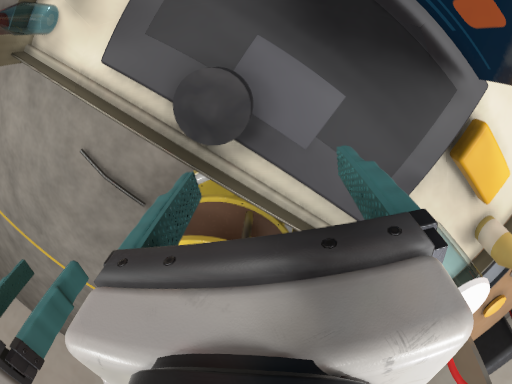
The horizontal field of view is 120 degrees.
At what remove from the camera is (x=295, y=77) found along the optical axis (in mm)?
243

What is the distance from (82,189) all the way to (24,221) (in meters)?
1.11

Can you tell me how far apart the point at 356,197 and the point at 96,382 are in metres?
4.78

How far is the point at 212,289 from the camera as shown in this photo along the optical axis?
0.06m

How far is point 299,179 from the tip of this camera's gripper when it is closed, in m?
0.13

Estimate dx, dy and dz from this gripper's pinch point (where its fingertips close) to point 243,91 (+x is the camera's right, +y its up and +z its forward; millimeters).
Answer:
(-20, 86, 44)

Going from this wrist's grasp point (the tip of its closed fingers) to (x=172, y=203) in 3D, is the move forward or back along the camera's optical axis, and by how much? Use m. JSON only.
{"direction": "back", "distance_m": 0.041}

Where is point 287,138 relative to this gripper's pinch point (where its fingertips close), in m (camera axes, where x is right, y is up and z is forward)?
(0.029, 0.048, 0.094)

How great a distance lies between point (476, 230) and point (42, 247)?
289.9 centimetres

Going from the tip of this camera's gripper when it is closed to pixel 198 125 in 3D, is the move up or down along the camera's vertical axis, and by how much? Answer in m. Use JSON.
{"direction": "up", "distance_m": 0.056}

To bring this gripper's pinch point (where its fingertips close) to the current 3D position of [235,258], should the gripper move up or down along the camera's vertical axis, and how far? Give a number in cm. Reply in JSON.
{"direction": "down", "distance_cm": 3.4}

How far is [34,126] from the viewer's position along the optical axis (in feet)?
3.74

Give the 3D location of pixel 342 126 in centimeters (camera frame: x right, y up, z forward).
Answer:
(10.1, 7.7, 26.6)

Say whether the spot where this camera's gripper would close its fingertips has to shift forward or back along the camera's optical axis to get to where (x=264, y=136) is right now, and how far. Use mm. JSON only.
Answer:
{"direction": "forward", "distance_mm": 94}

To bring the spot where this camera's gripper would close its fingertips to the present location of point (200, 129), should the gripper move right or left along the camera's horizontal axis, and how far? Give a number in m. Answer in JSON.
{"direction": "left", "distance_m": 0.067}

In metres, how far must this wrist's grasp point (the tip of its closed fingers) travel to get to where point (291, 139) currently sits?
0.11

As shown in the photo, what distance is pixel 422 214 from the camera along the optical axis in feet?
0.26

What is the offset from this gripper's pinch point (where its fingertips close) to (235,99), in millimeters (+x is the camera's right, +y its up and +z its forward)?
(-28, 78, 47)

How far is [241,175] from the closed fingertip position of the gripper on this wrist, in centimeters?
13.1

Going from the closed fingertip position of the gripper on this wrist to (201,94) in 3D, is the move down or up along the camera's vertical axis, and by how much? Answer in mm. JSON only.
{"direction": "up", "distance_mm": 83}
